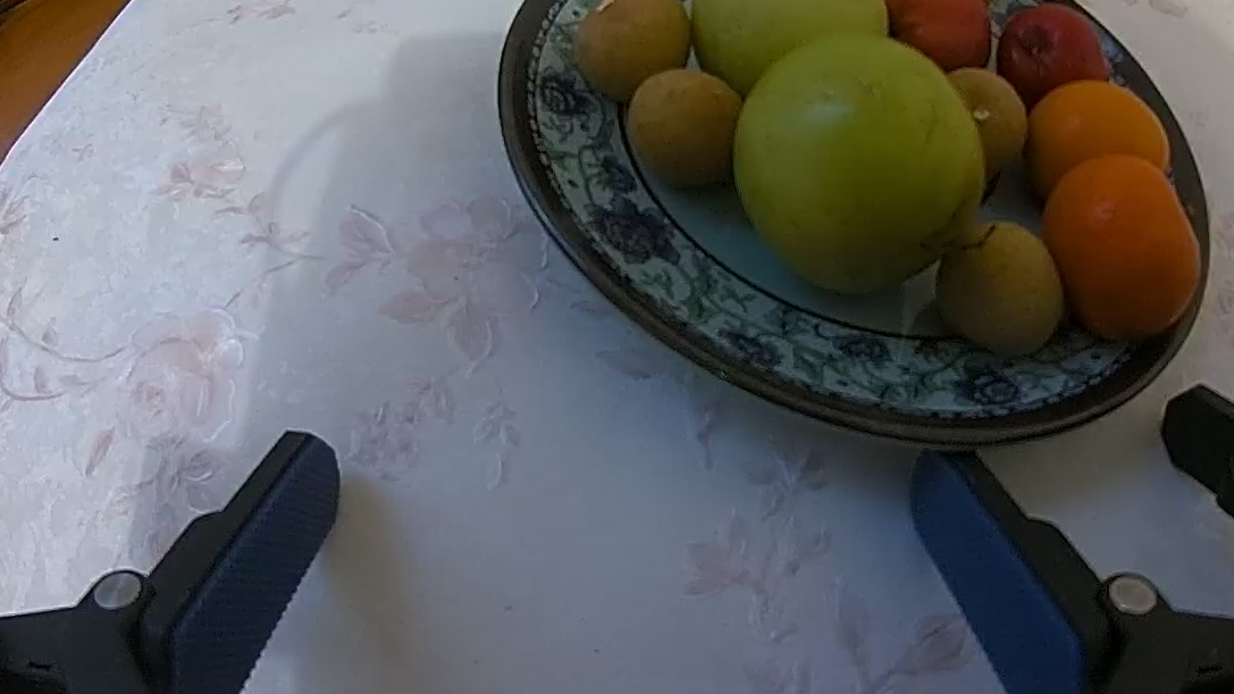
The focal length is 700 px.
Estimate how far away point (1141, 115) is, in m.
0.123
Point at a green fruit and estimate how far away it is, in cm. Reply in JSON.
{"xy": [855, 148], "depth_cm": 10.2}
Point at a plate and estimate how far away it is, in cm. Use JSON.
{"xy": [679, 260], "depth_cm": 13.0}
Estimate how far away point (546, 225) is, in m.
0.120
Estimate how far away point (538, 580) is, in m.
0.100
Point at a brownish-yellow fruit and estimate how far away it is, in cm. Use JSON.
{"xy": [635, 34], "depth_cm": 14.4}
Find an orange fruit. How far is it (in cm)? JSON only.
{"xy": [1119, 240], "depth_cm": 9.7}
